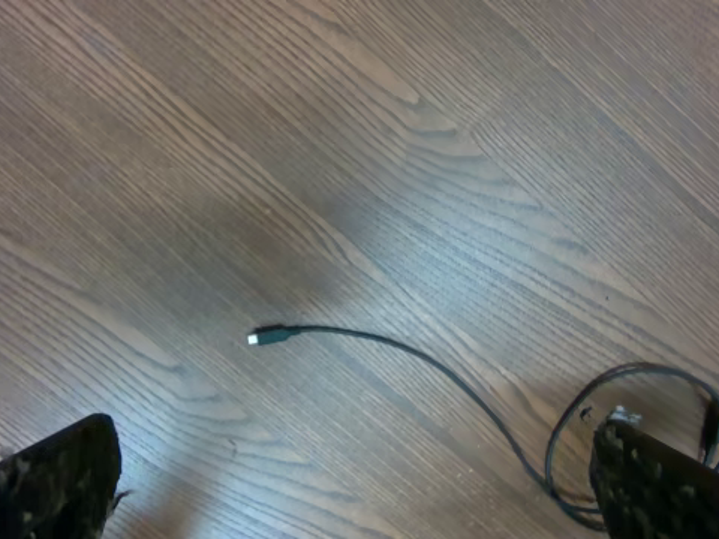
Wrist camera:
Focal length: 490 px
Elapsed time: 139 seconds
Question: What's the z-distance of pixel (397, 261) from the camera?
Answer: Around 38.9 cm.

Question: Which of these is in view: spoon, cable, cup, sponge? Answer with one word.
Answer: Cable

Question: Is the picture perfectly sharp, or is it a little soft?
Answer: It is a little soft, with fine detail slightly blurred.

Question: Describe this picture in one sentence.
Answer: A black cable with a small metal-tipped connector lies on a brown wood-grain surface, with dark gripper fingers at the bottom corners.

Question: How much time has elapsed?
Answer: 139 seconds have elapsed.

